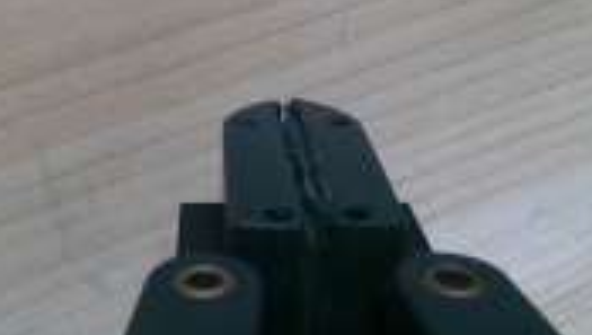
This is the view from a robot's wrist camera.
> What's the depth to the point at column 546, row 59? (in cm) Answer in a sentence.
The point at column 546, row 59 sits about 20.2 cm away.
> Calculate the distance from the point at column 546, row 59 to the point at column 441, row 76. (in cm) Tell me briefly.
Approximately 2.9 cm.
> The point at column 82, row 150 vs the point at column 319, row 21: is the first one nearer the camera? Answer yes or no.
Yes
> For the log: distance between the point at column 285, row 18 and the point at column 1, row 116? (in cm) Tell me briefly.
~8.0 cm
> Need depth of the point at column 441, row 76 from the camera. (in cm) Tell me briefly.
Somewhere near 19.6 cm.
